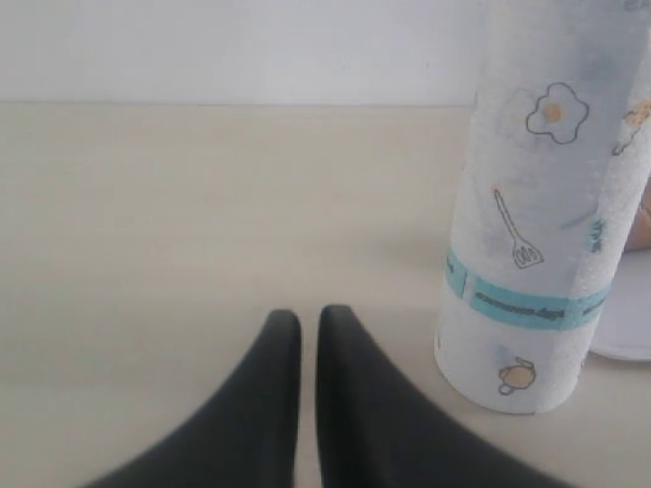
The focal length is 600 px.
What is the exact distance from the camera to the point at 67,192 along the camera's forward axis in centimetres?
50.6

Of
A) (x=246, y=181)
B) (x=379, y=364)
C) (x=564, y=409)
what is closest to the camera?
(x=379, y=364)

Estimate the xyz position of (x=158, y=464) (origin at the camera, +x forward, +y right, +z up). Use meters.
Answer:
(0.065, -0.018, -0.023)

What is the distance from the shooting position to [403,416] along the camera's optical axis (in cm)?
7.8

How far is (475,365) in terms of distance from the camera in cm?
32.7

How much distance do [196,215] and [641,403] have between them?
329 mm

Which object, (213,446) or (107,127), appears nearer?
(213,446)

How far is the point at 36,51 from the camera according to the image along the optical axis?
0.631 meters

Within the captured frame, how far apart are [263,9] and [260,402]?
596 millimetres

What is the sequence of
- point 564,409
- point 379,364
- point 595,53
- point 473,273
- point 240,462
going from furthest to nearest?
point 564,409, point 473,273, point 595,53, point 379,364, point 240,462

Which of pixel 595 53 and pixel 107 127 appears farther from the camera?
pixel 107 127

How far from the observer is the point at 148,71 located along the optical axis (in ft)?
2.126

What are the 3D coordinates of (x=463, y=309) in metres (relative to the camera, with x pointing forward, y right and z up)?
(0.317, 0.071, -0.033)

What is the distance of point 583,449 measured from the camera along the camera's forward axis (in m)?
0.317

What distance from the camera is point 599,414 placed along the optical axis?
33.5 cm

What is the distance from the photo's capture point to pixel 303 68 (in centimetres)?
65.1

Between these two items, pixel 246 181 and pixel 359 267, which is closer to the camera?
pixel 359 267

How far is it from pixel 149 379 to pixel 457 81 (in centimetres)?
47.8

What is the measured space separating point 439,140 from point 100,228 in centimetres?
33.7

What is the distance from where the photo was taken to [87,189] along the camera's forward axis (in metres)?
0.511

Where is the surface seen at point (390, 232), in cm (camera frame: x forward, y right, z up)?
(47.1, 5.1, 0.9)

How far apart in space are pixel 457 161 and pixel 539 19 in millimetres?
344

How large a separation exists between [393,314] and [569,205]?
157 mm
